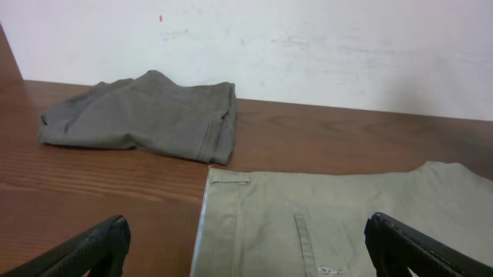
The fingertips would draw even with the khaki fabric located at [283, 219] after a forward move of 16 centimeters.
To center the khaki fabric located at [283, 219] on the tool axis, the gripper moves 4 centimeters to the right and 15 centimeters down.
